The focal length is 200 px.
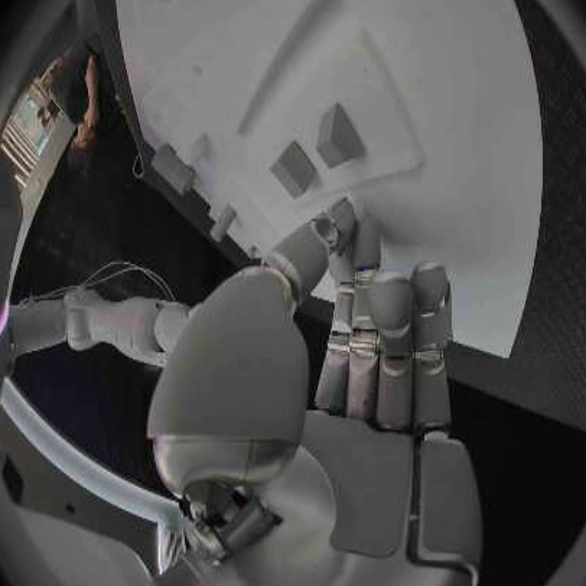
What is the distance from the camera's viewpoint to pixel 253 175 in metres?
0.163

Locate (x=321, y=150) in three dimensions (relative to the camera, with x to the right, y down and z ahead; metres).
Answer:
(0.011, -0.047, 0.073)

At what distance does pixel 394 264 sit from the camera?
0.137 meters

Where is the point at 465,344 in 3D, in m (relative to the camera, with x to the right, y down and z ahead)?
(0.163, 0.038, 0.138)

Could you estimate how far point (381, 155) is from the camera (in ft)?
0.244

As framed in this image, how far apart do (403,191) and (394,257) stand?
0.052m

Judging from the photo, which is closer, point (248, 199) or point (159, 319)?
point (248, 199)

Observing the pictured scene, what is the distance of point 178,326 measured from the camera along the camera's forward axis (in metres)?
0.327

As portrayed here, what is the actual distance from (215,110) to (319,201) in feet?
0.315

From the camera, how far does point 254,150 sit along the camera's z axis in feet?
0.442

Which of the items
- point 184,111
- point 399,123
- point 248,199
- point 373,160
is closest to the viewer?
point 399,123

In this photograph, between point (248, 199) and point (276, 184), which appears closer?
point (276, 184)

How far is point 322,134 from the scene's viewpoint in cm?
7.1

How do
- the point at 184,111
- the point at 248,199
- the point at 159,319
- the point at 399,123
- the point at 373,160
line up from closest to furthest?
the point at 399,123, the point at 373,160, the point at 184,111, the point at 248,199, the point at 159,319

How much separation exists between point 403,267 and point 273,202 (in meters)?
0.123

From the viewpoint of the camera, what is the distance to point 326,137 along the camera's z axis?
0.067 metres

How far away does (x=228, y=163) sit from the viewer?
0.568 ft

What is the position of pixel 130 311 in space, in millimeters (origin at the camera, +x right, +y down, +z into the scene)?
(-342, 27, 334)

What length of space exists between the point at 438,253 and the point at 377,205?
0.045 meters

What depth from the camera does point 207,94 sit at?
0.105 m

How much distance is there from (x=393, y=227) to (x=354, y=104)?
0.067 metres

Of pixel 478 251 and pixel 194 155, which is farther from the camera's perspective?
pixel 194 155
